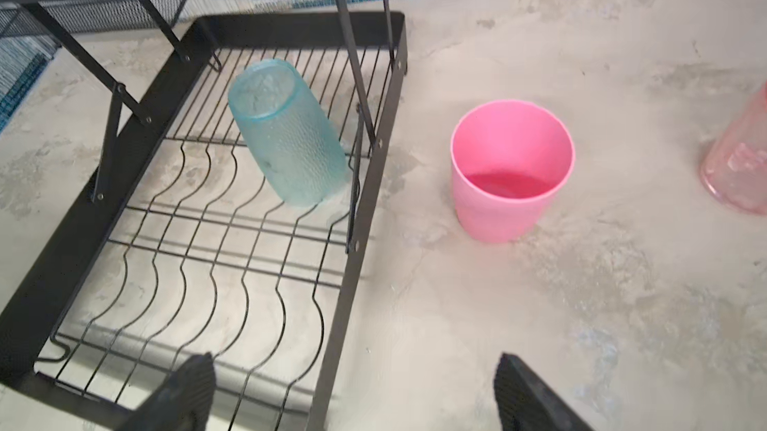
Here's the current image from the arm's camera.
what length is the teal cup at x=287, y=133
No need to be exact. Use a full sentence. Along its longest axis, the teal cup at x=287, y=133 measures 13 cm.
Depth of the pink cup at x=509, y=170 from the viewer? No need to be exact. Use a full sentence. The camera is separated from the pink cup at x=509, y=170 by 32 cm.
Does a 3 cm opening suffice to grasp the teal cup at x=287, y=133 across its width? no
